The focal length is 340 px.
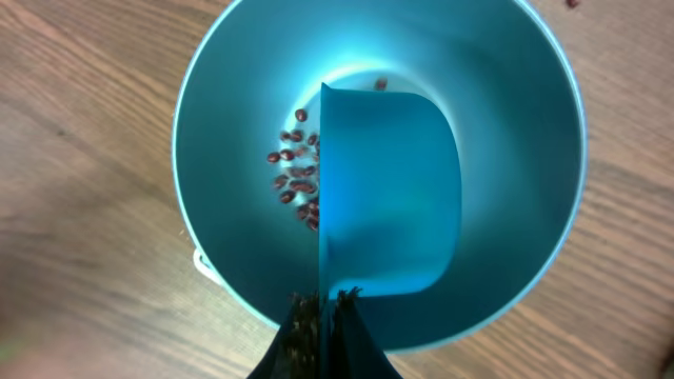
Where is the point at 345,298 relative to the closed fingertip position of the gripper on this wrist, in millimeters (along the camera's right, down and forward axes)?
(3, -7, -8)

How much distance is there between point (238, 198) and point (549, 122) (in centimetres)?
14.9

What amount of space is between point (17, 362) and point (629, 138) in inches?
20.98

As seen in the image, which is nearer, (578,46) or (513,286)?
(513,286)

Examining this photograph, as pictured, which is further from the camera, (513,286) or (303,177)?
(303,177)

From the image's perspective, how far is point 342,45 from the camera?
0.598 feet

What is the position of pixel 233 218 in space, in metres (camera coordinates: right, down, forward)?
(-0.052, 0.016, 0.176)

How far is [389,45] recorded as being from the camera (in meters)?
0.18

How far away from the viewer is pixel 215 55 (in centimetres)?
14.6

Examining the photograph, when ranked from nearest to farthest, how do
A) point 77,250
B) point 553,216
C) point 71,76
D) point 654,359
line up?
point 553,216, point 654,359, point 71,76, point 77,250

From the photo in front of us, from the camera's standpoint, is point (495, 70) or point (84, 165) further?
point (84, 165)

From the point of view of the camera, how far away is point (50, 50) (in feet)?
0.87

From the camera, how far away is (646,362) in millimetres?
230

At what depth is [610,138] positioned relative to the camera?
21.2 centimetres

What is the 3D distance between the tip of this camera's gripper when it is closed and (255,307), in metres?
0.07

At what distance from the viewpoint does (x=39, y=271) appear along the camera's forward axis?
300mm

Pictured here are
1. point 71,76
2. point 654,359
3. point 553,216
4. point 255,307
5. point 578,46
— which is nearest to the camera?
point 553,216

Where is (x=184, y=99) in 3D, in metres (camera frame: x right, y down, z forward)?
(-0.064, -0.038, 0.146)

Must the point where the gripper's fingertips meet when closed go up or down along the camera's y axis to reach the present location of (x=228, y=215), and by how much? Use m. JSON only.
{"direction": "up", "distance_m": 0.021}

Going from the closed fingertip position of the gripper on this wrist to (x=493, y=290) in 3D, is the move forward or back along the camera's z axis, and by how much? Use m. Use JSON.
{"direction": "forward", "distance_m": 0.052}

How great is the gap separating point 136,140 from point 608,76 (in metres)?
0.33

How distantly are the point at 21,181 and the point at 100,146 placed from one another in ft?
0.28

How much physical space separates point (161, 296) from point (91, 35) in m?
0.21

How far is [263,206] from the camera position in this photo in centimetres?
19.6

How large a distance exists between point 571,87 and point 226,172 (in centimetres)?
15.3

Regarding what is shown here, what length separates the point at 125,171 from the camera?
27.0cm

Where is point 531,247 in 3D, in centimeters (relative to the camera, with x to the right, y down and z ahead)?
(8.2, 2.5, 14.1)
